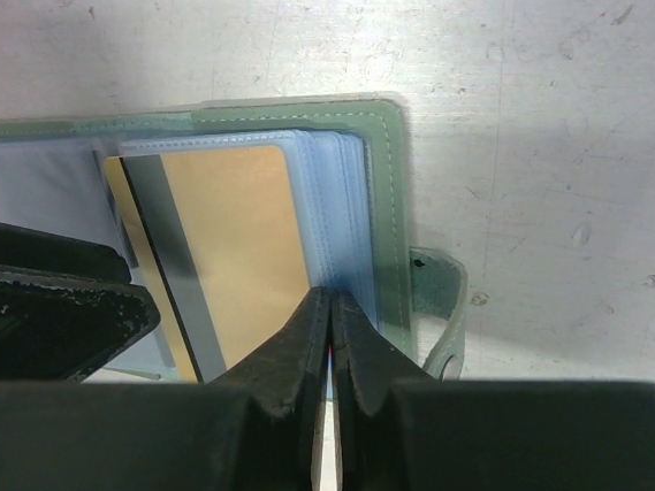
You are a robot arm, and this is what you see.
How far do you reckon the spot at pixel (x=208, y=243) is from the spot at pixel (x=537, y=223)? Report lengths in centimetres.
~9.1 cm
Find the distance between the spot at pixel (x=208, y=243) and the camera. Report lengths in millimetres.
~149 mm
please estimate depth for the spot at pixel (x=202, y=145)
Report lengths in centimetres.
~13.4 cm
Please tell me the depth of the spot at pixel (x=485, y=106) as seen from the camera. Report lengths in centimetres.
~11.7 cm
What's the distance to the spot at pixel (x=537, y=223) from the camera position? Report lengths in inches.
~5.0 in
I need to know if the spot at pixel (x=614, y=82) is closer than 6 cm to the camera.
nope
